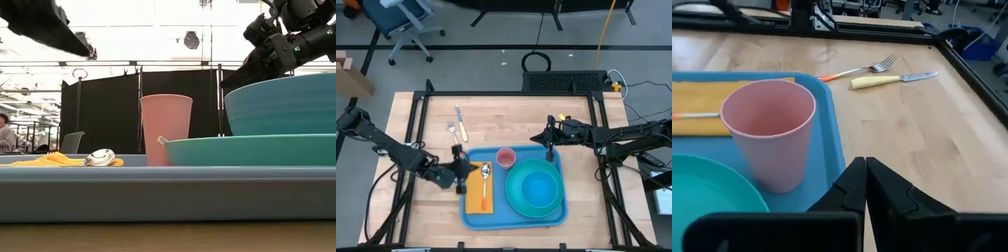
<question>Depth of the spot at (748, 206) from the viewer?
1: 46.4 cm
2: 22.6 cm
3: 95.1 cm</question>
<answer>2: 22.6 cm</answer>
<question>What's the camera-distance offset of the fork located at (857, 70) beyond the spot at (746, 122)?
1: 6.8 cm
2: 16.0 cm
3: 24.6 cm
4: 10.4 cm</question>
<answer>3: 24.6 cm</answer>
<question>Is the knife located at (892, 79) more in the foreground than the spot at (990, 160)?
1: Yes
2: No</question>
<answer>2: No</answer>
